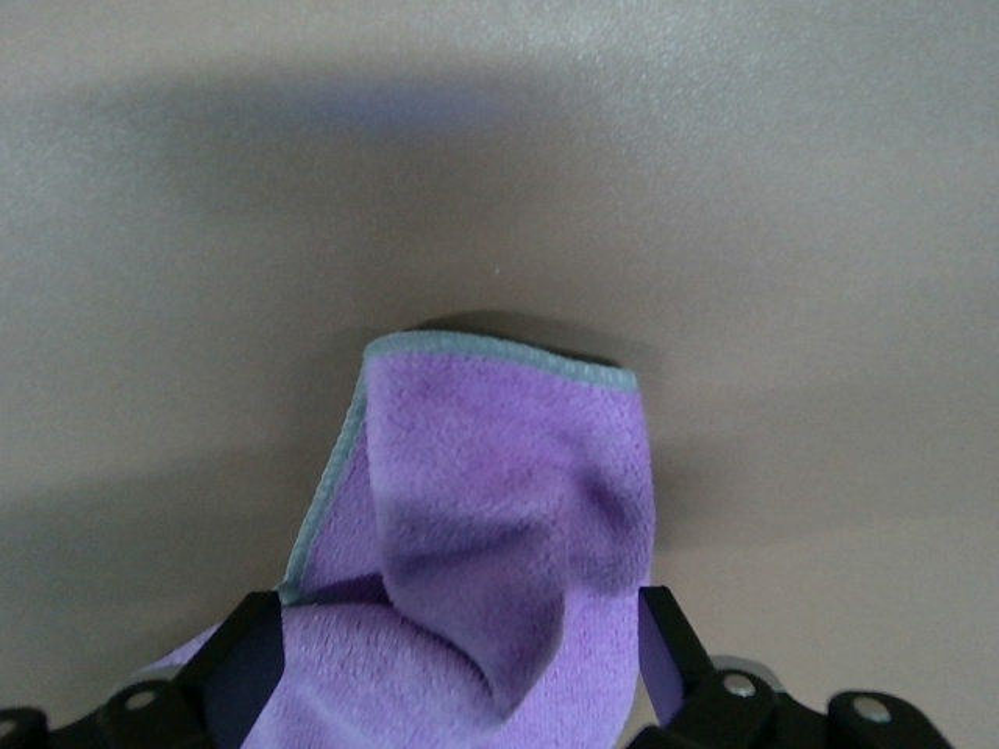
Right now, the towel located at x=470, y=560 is 1.4 centimeters from the gripper tips.
